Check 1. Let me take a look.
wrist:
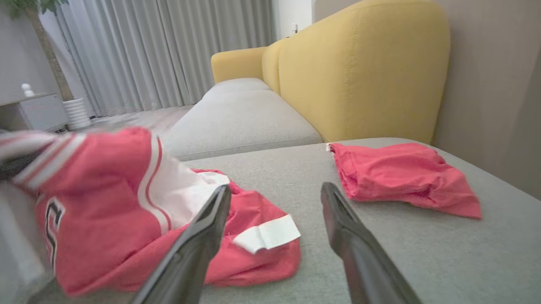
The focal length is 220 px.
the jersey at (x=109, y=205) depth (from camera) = 20.3 centimeters
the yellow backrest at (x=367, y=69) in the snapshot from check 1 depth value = 57.2 centimeters
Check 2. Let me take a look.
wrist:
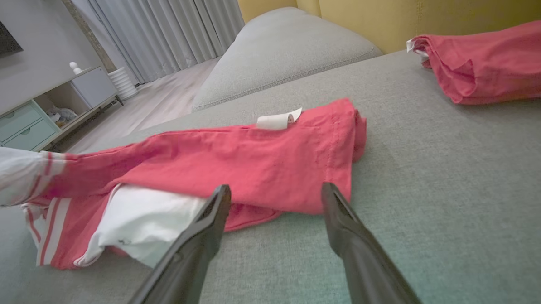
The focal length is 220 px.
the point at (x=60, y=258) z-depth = 19.3 centimeters
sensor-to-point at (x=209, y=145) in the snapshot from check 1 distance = 66.5 centimeters
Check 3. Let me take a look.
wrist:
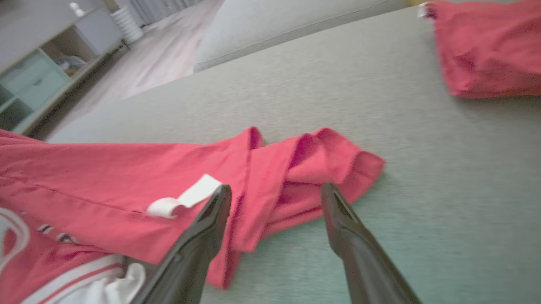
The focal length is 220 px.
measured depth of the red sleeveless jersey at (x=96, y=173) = 21.1 centimeters
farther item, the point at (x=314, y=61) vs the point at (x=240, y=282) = the point at (x=314, y=61)
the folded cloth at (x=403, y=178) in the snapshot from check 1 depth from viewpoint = 26.2 centimeters
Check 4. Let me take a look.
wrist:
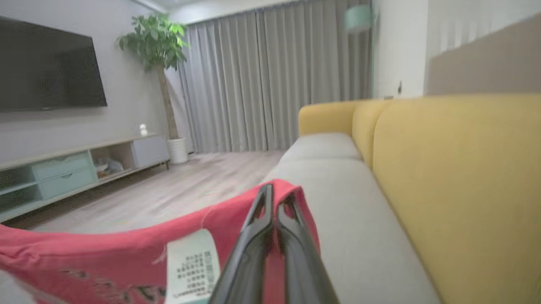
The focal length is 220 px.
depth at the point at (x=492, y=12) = 108.4 centimeters
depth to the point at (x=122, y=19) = 283.1 centimeters
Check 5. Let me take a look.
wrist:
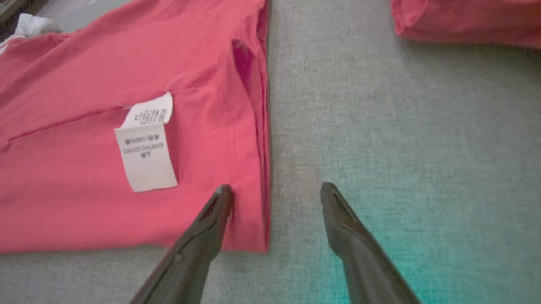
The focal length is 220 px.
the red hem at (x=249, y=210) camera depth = 10.3 centimeters
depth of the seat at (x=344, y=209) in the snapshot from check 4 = 68.2 centimeters
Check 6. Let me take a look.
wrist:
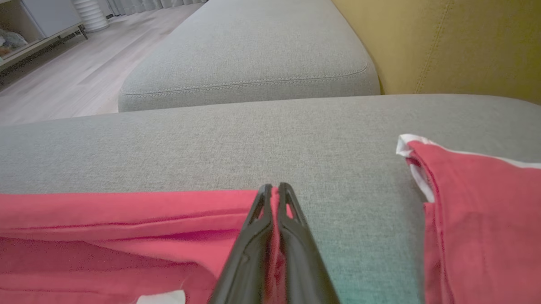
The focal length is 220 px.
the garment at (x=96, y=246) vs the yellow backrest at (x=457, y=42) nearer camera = the garment
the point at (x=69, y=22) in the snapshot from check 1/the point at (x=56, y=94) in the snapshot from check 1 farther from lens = the point at (x=69, y=22) in the snapshot from check 1
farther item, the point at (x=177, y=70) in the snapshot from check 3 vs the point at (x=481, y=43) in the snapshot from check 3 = the point at (x=177, y=70) in the snapshot from check 3
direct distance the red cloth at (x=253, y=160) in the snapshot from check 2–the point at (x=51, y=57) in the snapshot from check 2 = 340.3 centimeters
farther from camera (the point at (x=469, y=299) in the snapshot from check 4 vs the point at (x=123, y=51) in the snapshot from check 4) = the point at (x=123, y=51) in the snapshot from check 4
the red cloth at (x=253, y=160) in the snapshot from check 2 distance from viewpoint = 17.3 centimeters
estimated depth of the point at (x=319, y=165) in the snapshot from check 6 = 18.4 centimeters
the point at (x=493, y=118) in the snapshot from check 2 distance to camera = 17.9 centimeters
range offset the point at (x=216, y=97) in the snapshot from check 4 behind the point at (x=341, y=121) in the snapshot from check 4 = 132.4 centimeters
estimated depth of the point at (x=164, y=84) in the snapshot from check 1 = 355.4 centimeters
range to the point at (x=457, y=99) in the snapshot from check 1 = 58.7 centimeters
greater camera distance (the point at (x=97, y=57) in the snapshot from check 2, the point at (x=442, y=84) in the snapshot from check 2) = the point at (x=97, y=57) in the snapshot from check 2
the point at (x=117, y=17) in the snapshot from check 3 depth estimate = 275.5 centimeters
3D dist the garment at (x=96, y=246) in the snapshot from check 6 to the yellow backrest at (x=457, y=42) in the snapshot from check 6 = 47.2 centimeters
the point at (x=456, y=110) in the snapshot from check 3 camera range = 17.8 centimeters
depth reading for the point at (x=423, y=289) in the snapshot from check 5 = 8.0 centimeters
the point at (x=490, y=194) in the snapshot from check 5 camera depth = 8.9 centimeters
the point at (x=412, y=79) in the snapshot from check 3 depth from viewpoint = 21.6 centimeters
